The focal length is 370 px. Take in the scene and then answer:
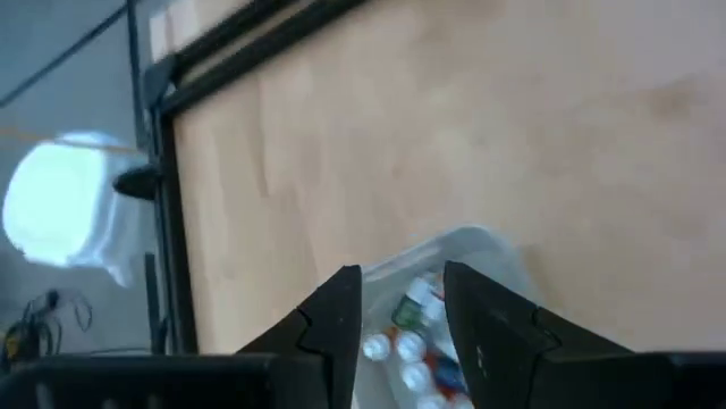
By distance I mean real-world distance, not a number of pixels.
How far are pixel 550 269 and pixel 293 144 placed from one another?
0.247 meters

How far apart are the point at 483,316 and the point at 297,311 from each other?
3.9cm

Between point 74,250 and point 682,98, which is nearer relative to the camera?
point 682,98

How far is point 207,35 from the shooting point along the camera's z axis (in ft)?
1.337

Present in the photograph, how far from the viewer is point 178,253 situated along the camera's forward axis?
1.278 ft

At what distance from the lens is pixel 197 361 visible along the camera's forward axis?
0.036m

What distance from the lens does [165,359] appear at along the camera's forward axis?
3.6cm

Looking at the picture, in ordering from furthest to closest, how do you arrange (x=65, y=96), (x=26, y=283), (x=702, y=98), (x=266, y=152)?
(x=65, y=96) > (x=26, y=283) > (x=266, y=152) > (x=702, y=98)

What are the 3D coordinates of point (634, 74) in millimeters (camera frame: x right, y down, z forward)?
(183, -91, 247)

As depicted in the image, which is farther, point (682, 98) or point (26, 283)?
point (26, 283)

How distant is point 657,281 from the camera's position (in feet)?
0.742

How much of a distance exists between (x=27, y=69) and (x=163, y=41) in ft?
8.625

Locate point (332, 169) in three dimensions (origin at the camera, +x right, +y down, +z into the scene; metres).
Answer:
(-0.030, -0.035, 0.334)

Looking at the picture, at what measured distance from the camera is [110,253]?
0.882 meters

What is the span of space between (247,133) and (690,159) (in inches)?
14.33

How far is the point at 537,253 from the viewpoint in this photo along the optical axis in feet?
0.841

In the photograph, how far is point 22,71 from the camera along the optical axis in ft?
7.372
